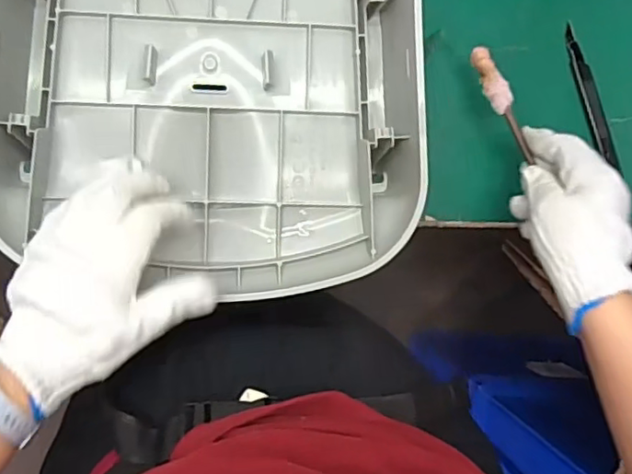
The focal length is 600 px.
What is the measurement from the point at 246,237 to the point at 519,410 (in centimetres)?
67.7

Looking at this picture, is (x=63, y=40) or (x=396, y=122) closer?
(x=63, y=40)

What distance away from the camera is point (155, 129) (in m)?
0.432

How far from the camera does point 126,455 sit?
345 mm

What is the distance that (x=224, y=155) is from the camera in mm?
468

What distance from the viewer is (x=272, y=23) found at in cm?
45.0

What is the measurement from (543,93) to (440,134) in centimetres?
10.2

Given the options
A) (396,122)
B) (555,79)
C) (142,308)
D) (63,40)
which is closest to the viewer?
(142,308)

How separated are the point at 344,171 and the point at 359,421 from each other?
0.205 m

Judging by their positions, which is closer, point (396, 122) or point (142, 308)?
point (142, 308)

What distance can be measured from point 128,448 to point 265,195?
0.721 feet

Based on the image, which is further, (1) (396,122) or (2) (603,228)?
(1) (396,122)

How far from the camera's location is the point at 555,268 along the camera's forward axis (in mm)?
434

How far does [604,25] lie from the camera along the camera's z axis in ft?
1.840

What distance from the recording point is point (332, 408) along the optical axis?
348mm

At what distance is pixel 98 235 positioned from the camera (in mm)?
367

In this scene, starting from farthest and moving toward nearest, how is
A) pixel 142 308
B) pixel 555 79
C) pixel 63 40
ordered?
pixel 555 79, pixel 63 40, pixel 142 308

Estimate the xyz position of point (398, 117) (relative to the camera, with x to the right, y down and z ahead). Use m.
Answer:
(0.068, -0.101, 0.496)

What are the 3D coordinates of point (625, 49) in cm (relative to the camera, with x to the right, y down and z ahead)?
(28.9, -17.8, 56.6)

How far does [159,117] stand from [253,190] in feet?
0.316

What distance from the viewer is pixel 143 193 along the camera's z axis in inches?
15.60

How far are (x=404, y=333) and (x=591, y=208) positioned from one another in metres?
1.059

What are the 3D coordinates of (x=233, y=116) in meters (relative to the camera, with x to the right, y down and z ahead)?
(-0.067, -0.097, 0.468)
